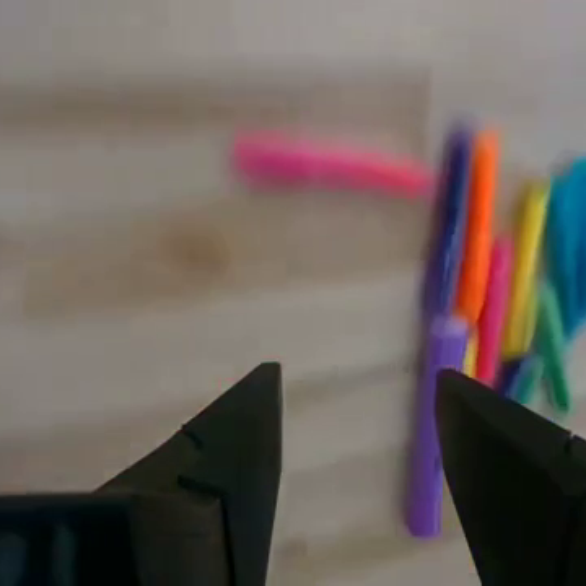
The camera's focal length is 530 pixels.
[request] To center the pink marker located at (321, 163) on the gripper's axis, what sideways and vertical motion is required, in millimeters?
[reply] 9 millimeters to the left / 34 millimeters up.
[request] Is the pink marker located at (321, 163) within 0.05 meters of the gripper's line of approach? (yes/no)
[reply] Yes.
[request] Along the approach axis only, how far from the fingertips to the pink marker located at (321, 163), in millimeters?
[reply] 114 millimeters.
